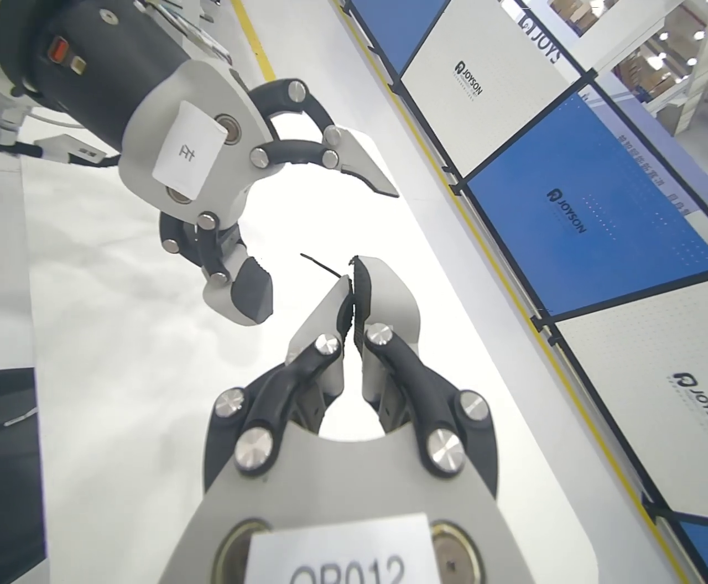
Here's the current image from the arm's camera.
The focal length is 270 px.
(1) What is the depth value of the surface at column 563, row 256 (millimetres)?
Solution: approximately 1840 mm
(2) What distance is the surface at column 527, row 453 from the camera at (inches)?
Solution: approximately 17.0 in
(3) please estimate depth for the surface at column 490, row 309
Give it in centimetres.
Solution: approximately 175.3 cm
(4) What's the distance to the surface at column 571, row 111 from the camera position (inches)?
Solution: approximately 64.8 in
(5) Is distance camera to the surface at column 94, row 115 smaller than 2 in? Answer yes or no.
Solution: no
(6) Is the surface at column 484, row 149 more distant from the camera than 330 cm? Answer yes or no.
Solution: no
